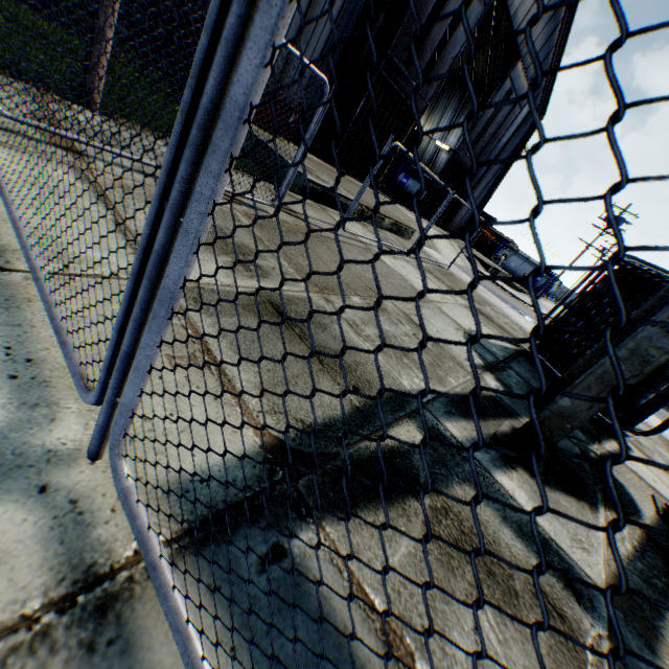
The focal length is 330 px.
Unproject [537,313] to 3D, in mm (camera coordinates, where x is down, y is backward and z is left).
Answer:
(-28, -444, -270)

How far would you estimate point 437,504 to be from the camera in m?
2.41

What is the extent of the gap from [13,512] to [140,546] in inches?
18.9

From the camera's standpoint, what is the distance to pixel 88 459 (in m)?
1.45

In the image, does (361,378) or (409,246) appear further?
(409,246)

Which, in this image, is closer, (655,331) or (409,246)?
(655,331)

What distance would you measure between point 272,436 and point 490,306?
11.4 m

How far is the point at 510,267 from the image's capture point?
1566 inches

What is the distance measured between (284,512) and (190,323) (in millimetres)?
1512

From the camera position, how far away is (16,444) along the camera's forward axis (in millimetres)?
1356

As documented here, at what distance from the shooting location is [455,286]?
35.8 feet

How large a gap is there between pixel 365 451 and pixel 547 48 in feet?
99.5

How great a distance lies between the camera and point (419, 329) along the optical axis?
537 centimetres

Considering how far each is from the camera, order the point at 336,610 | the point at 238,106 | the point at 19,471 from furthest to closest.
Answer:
the point at 336,610, the point at 19,471, the point at 238,106

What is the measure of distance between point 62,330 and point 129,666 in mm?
1408

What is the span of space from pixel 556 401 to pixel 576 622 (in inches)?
75.0

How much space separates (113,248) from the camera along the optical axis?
2729 millimetres

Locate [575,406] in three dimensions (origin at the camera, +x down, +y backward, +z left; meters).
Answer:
(0.73, -3.42, -2.46)

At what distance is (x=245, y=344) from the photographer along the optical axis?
2666mm

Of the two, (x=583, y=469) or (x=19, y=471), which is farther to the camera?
(x=583, y=469)

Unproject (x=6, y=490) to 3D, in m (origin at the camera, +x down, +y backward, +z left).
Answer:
(0.58, -1.23, 1.21)

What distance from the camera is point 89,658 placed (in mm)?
1033

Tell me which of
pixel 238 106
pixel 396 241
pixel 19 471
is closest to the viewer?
pixel 238 106
